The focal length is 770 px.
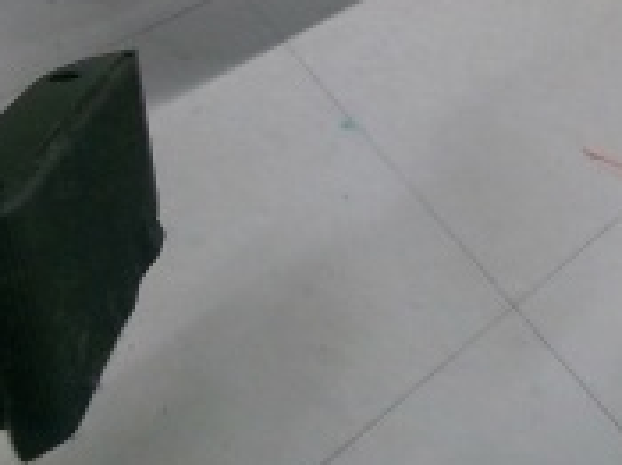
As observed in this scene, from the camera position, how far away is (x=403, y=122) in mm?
162

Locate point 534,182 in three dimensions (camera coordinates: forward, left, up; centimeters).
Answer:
(15.8, -4.7, 1.0)

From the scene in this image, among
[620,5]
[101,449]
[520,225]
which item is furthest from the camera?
[620,5]

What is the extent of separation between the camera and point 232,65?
0.164 meters

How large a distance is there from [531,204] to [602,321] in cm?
2.7

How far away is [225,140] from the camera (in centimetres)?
15.6

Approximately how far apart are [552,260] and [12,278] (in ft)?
0.351

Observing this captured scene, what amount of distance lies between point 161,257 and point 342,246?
0.110ft

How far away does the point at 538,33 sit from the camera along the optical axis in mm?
175

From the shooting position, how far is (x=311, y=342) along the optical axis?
0.461 feet

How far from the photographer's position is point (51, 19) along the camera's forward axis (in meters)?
0.166

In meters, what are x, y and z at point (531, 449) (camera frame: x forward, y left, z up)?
(0.135, -0.039, -0.038)

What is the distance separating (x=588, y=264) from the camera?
0.496 ft

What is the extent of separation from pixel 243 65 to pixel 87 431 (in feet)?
0.256

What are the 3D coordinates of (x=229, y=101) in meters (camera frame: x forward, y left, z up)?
(0.160, 0.016, 0.027)

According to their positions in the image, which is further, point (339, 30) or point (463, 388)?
point (339, 30)

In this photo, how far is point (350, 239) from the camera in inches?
5.89

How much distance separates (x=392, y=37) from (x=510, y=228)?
0.170 ft

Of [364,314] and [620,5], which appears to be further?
[620,5]

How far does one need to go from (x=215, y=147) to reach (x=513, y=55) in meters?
0.072

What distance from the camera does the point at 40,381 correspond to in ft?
0.265

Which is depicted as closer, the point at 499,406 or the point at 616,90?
the point at 499,406

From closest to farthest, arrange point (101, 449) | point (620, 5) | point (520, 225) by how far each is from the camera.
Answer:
point (101, 449) → point (520, 225) → point (620, 5)
